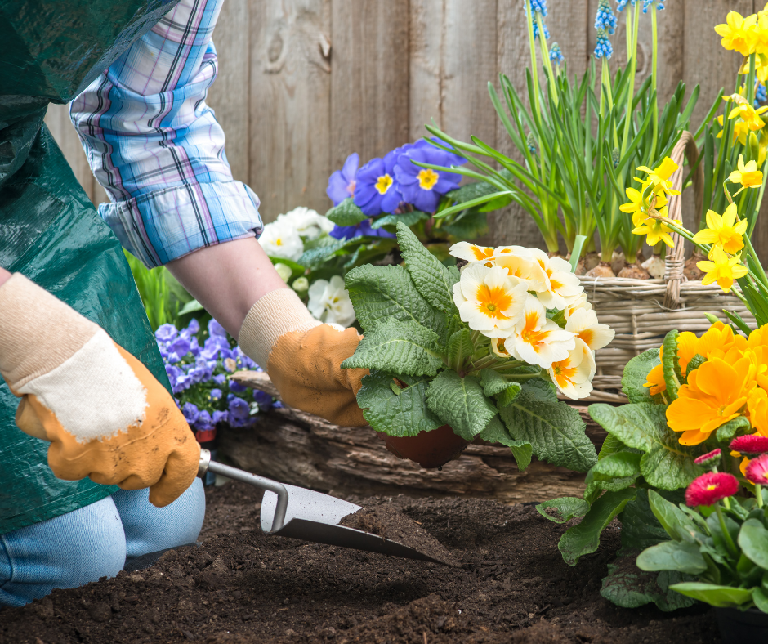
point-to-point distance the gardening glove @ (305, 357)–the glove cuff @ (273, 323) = 5.5 cm
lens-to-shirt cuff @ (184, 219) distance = 97.2 cm
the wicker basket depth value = 101.6 cm
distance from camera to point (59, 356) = 72.5 cm
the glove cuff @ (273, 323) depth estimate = 94.1 cm
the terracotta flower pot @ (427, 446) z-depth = 85.9 cm
